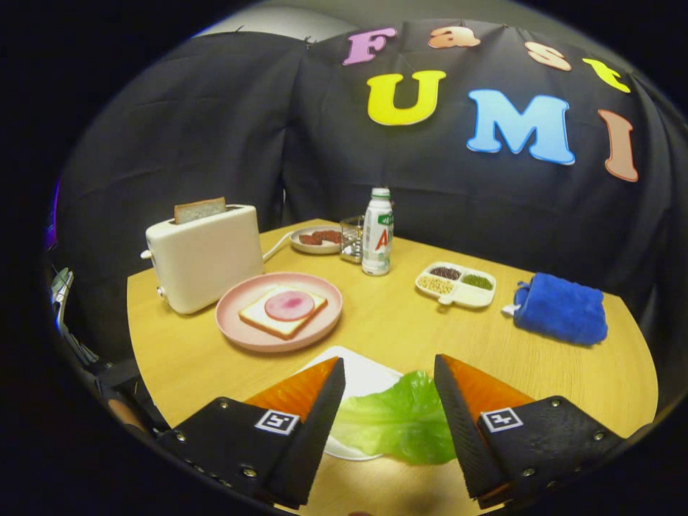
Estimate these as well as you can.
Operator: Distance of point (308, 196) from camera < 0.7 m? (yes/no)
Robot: no
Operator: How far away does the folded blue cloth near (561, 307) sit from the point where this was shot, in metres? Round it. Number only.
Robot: 0.25
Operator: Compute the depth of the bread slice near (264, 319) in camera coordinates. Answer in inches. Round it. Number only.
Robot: 13
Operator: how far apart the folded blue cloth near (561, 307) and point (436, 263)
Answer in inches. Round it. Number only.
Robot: 12
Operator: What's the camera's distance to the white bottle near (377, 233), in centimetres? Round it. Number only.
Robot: 47
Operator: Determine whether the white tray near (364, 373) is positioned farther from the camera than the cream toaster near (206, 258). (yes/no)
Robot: no
